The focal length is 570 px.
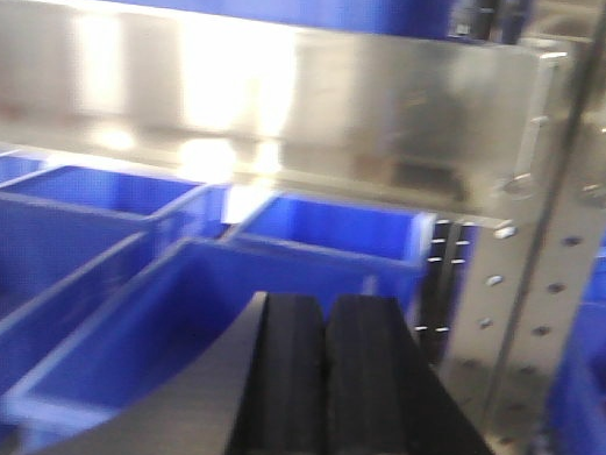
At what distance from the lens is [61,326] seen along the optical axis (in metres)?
0.997

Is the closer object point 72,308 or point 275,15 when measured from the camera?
point 275,15

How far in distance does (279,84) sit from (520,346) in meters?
0.364

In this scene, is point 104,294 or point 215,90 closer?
point 215,90

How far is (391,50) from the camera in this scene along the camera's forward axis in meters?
0.311

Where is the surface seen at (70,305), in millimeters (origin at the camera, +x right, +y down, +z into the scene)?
(-411, 138, 1033)

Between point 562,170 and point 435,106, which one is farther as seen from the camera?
point 562,170

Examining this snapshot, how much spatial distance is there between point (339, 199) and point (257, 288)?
806 mm

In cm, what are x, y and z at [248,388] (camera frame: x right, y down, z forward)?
(-0.8, 2.4, 8.6)

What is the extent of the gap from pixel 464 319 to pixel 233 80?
13.15 inches

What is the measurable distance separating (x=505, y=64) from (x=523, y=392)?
37.8cm

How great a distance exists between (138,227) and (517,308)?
0.868 meters

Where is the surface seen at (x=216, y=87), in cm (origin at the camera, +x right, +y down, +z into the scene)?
(-5.1, -8.3, 33.9)

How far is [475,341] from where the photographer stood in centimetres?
55.3

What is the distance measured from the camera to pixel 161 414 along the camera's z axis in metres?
0.077

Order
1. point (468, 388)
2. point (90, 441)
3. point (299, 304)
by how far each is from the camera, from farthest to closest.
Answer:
point (468, 388) > point (299, 304) > point (90, 441)

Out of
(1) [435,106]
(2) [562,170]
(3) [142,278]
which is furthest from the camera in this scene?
(3) [142,278]

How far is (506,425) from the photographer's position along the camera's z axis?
1.938 feet

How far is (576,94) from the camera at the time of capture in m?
0.439

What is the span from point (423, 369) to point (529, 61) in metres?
0.261

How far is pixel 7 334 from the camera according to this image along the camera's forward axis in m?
0.849

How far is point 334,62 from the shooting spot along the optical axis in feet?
1.047

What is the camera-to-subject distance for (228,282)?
1.170 metres
